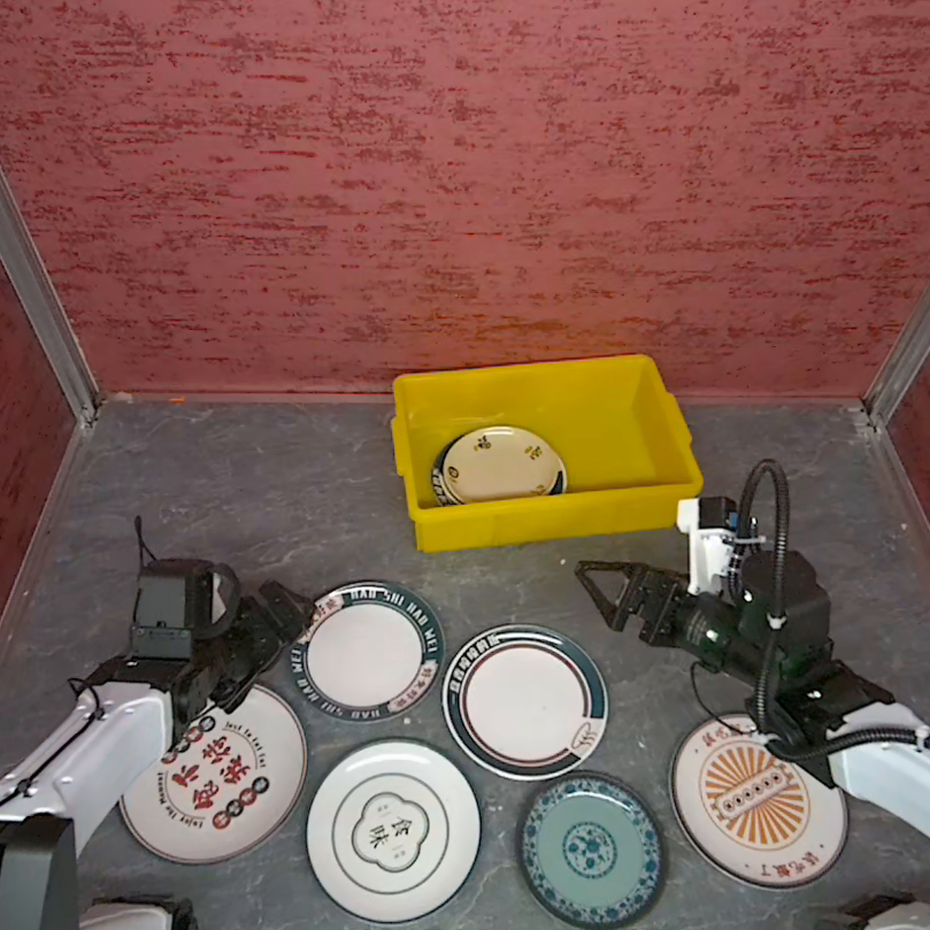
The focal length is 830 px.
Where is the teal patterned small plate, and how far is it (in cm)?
(594, 854), 83.2 cm
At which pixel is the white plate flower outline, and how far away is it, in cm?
(393, 825), 84.3 cm
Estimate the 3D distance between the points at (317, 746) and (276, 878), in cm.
13.5
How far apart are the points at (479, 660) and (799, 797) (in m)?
0.36
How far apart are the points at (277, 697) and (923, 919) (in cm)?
62.6
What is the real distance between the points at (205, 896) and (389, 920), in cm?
18.2
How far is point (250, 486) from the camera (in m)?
1.15
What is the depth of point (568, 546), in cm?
108.9
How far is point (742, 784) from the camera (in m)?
0.88
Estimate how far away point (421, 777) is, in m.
0.87
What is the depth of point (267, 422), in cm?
122.4
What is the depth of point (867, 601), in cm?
103.0
